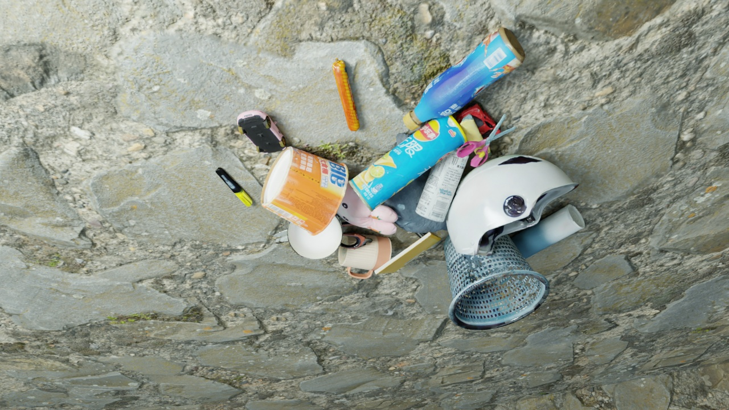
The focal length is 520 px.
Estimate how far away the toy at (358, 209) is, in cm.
105.4
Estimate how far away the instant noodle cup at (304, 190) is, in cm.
96.5
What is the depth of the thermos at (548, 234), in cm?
126.2
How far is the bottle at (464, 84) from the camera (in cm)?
84.2
